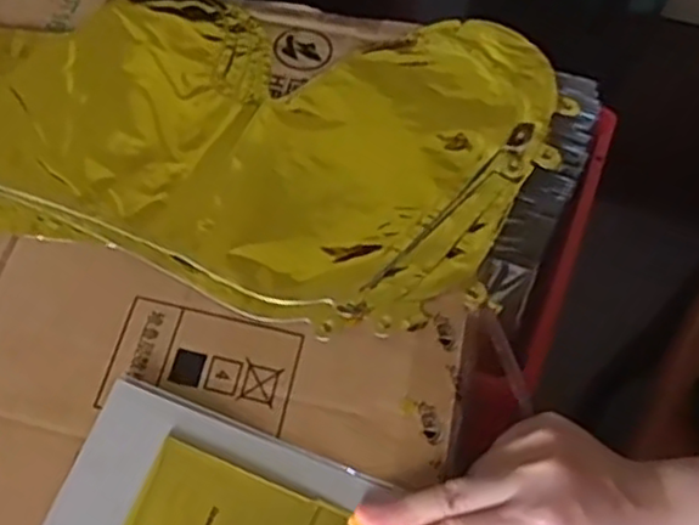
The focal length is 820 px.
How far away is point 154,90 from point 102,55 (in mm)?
42

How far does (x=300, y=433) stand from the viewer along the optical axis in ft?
1.288

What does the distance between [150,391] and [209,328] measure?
4.9cm

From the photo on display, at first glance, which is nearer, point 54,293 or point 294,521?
point 294,521

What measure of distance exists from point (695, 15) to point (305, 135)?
5.881 ft

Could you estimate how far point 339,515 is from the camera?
1.217 ft

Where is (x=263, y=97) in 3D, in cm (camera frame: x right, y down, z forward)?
(-5.4, -10.1, 51.0)

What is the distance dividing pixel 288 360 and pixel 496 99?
0.224m

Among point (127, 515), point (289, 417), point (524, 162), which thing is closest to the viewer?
point (127, 515)

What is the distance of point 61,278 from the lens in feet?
1.382

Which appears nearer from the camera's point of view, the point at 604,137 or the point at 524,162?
the point at 524,162

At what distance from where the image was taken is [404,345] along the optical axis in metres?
0.426

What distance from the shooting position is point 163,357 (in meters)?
0.403

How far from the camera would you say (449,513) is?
1.186ft

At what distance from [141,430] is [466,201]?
0.226 meters

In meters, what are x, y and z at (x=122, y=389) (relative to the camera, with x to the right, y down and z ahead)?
(-0.109, 0.061, 0.381)

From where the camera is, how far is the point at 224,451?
1.237ft

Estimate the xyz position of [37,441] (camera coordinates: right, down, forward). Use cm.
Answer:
(-14.7, 8.4, 37.1)

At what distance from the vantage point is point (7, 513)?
350 millimetres

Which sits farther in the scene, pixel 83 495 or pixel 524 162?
pixel 524 162

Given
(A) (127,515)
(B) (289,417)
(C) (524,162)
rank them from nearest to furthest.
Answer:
1. (A) (127,515)
2. (B) (289,417)
3. (C) (524,162)

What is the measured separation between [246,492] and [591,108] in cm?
63.8

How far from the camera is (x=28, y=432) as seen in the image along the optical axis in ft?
1.223
